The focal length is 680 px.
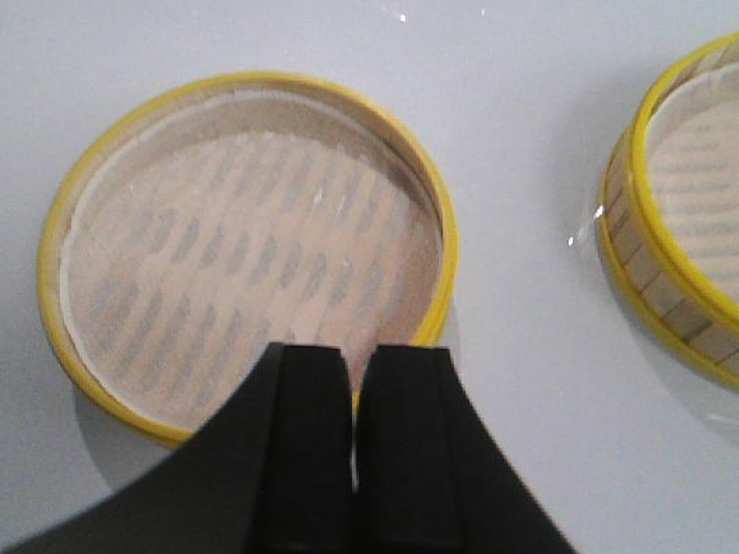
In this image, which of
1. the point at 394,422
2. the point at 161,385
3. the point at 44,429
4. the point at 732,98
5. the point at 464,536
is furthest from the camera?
the point at 732,98

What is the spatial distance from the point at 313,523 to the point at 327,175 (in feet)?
1.144

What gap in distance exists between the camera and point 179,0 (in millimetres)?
509

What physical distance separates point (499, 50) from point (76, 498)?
391mm

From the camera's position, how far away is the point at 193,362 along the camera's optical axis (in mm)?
368

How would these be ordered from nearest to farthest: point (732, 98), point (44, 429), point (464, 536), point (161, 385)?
point (464, 536) < point (161, 385) < point (44, 429) < point (732, 98)

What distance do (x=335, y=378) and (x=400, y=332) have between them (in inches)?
10.40

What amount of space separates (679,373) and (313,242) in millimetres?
219

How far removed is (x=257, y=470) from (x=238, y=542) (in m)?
0.012

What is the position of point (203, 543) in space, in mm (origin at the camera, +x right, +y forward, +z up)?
(-16, 66, -25)

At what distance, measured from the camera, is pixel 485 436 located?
0.301 ft

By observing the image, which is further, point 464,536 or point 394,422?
point 394,422

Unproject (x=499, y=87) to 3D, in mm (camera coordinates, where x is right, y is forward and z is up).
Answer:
(90, 473, 132)

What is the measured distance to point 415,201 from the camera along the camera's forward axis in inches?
15.66

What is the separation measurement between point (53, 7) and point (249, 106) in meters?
0.212

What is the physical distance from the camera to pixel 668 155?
0.410m

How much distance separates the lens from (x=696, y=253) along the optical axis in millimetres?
382

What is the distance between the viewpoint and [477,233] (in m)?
0.429

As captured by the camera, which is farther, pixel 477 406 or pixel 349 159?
pixel 349 159

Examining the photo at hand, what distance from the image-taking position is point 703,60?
405mm

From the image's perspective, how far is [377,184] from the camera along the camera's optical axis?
408mm

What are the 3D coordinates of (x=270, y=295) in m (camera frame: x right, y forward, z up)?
(-0.056, 0.384, -0.010)

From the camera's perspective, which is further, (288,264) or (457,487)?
(288,264)
